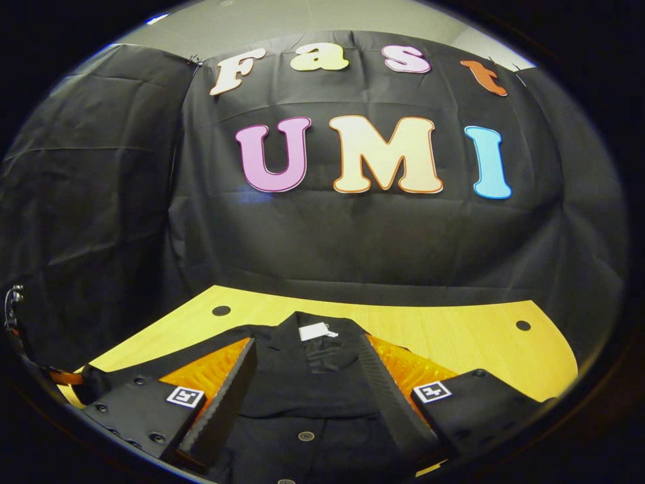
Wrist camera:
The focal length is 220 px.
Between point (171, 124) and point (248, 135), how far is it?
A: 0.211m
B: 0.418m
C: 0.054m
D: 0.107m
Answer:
B: 0.418m
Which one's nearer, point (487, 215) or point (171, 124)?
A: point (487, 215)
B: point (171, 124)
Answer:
A: point (487, 215)
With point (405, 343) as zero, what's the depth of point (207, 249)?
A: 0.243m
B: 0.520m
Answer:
B: 0.520m
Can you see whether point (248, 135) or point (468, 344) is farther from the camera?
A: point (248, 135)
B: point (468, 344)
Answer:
A: point (248, 135)
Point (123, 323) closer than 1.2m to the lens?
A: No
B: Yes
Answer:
B: Yes
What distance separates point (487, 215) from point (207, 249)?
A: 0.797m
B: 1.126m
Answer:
B: 1.126m
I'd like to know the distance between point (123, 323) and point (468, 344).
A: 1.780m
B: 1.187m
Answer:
B: 1.187m
